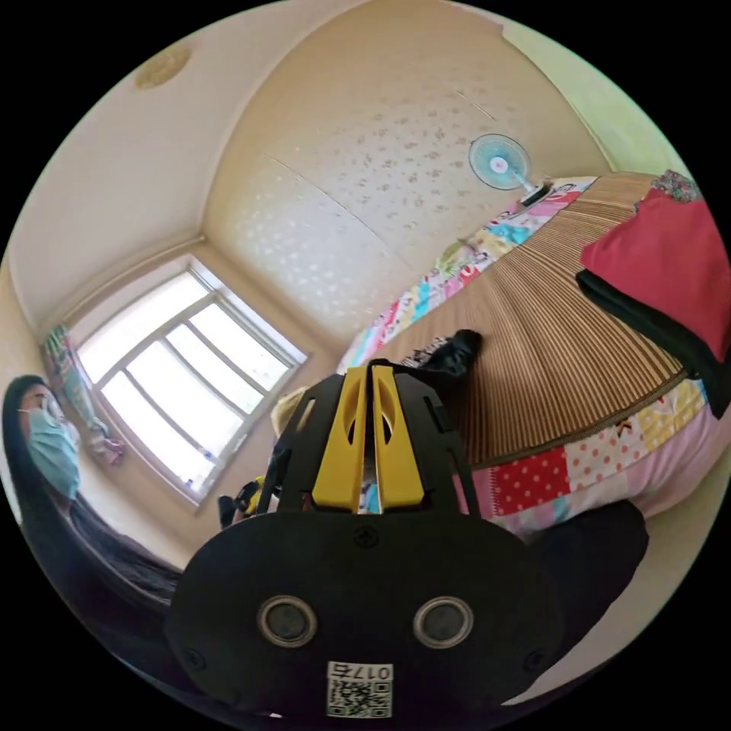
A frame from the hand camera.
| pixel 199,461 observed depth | 57.6 inches. |
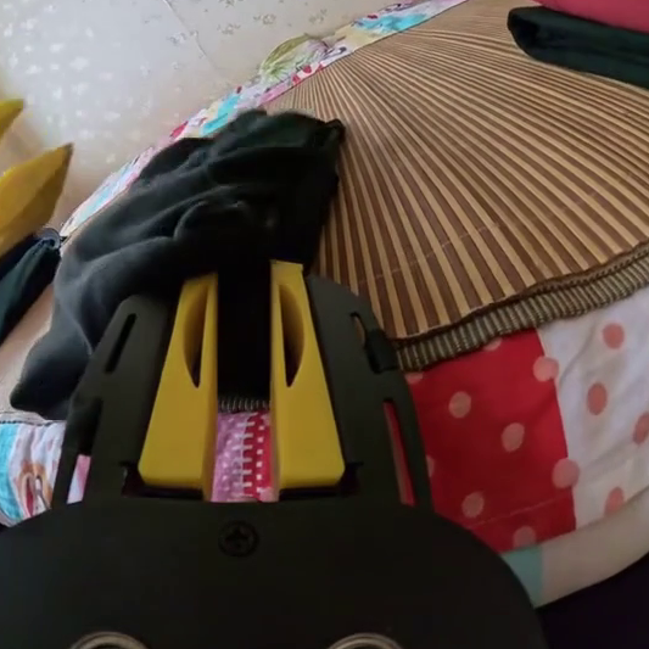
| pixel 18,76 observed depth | 40.5 inches. |
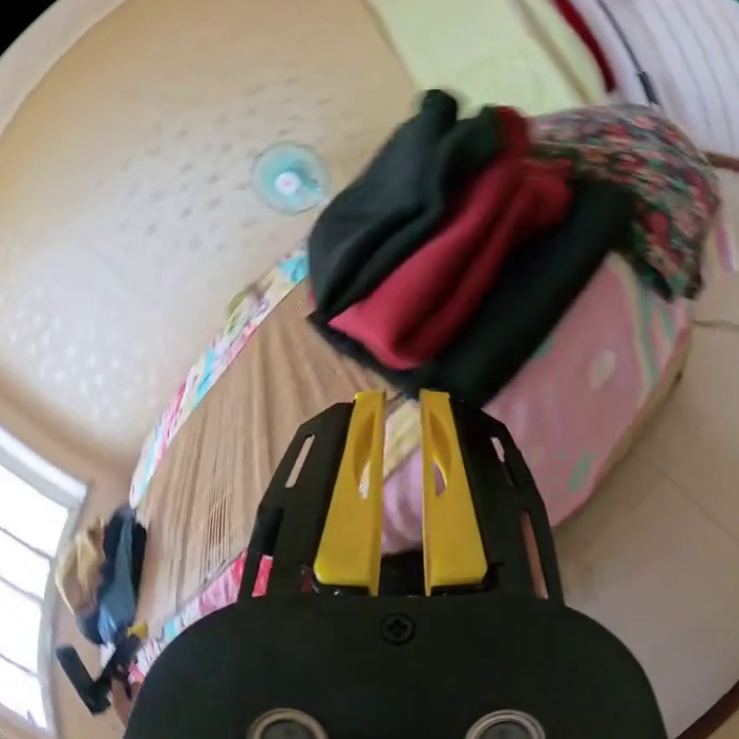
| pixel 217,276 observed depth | 63.7 inches. |
